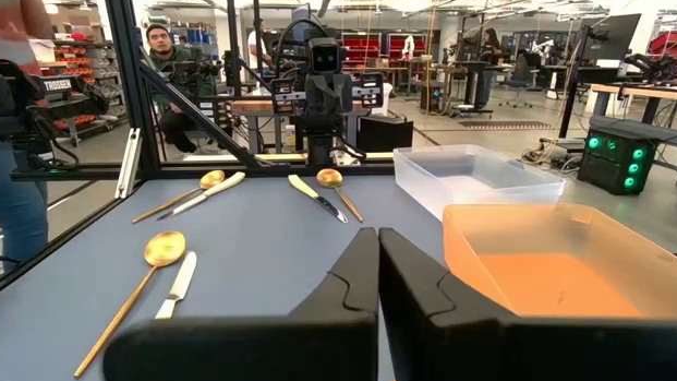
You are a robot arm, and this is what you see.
(1) Is the surface at (547, 137) nearer to the camera than the surface at (400, 35), or the other way round? Tell me briefly.
Solution: Should be the surface at (547, 137).
(2) how far away is the surface at (463, 300) from the camera in this shot
(Unit: inches) Answer in a sentence.
Solution: It's roughly 2.5 inches from the lens.
(3) In this picture, how far from the camera is the surface at (577, 234)? (Unit: inches) Answer in a sentence.
Solution: The surface at (577, 234) sits about 17.8 inches away.
(4) Give the 3D distance separating the surface at (302, 96) and the surface at (463, 300). (Unit: inches) Tell me briefly.
Solution: ~21.2 inches
(5) How far back from the lens is the surface at (418, 318)? (Unit: inches) Answer in a sentence.
Solution: The surface at (418, 318) sits about 2.6 inches away.
(6) what depth is the surface at (302, 96) at
(Unit: inches) Answer in a sentence.
Solution: I'd estimate 22.4 inches.
